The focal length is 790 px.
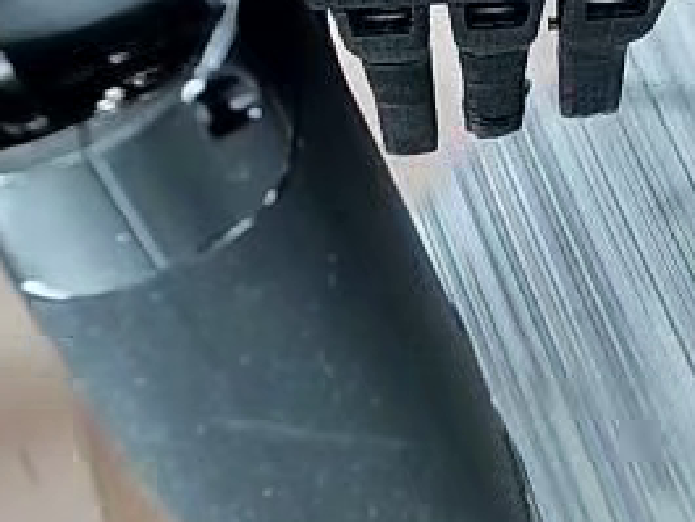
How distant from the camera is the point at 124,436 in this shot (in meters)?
0.07

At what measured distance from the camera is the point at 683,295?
2.026 feet

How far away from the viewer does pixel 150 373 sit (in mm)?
62

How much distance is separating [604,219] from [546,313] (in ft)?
0.32

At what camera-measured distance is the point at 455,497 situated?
0.252 ft

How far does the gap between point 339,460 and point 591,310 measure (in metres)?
0.63

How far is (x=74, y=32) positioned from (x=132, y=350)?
23mm

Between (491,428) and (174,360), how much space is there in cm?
3.7

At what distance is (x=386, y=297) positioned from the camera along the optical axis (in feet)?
0.23

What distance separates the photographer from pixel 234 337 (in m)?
0.06

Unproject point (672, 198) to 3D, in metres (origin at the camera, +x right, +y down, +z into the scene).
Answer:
(0.264, -0.051, 0.619)

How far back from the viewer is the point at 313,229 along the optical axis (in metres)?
0.06

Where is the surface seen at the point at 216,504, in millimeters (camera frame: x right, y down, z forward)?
(-11, 20, 70)

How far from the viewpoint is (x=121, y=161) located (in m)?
0.05

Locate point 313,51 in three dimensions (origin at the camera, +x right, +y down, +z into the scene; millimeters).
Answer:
(-3, -17, 64)

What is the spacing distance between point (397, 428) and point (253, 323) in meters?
0.02

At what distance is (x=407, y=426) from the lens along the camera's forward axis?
0.07 m
